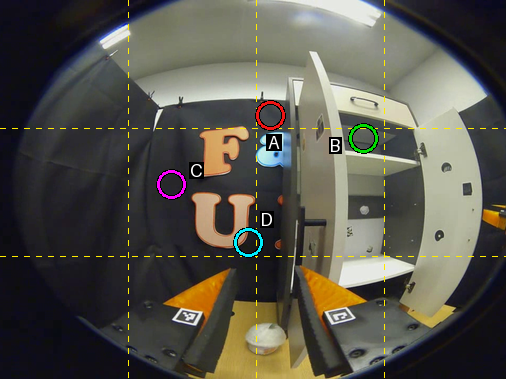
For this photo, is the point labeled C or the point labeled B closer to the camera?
point labeled B
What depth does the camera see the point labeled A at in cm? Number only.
94
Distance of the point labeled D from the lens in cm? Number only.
85
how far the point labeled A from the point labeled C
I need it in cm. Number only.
75
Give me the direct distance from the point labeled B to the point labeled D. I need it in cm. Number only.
85
